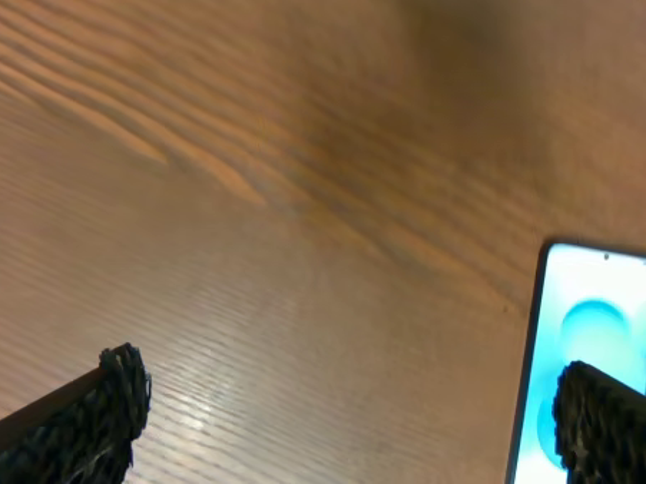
sideways offset the phone vs gripper
[centimeters] Return JSON. Use signs: + is right.
=> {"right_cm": 14.6}
How far is the phone beyond where the jaws currently end, along the gripper axis in centimeters? Return JSON.
=> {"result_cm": 15.9}
